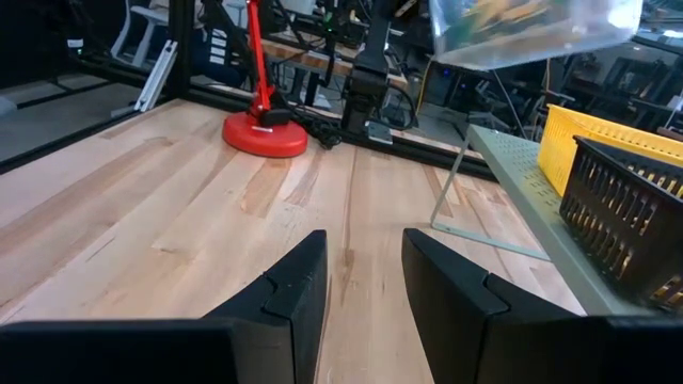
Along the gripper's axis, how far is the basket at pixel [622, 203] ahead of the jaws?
The basket at pixel [622, 203] is 6.2 cm ahead.
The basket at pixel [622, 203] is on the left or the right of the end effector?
Should be right.
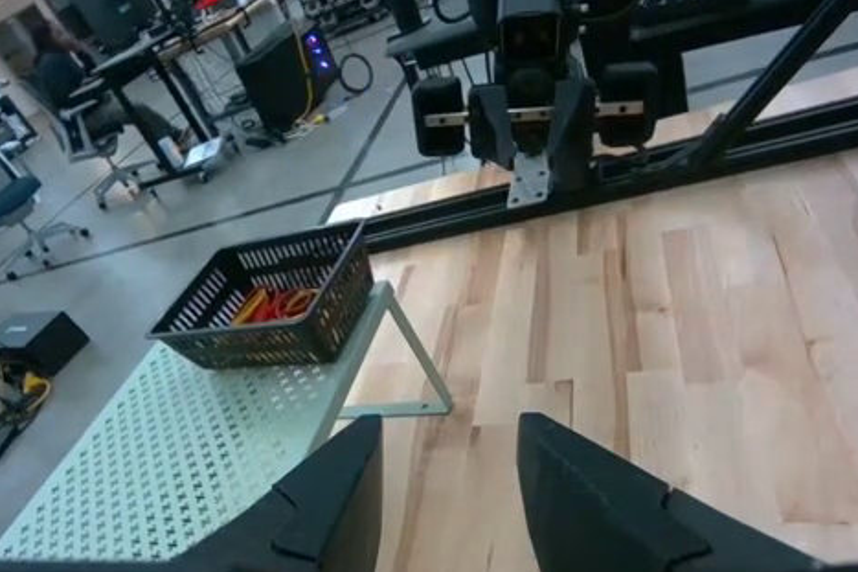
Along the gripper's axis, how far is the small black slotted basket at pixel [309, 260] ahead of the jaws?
The small black slotted basket is 37.5 cm ahead.
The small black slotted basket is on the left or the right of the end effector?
Should be left.
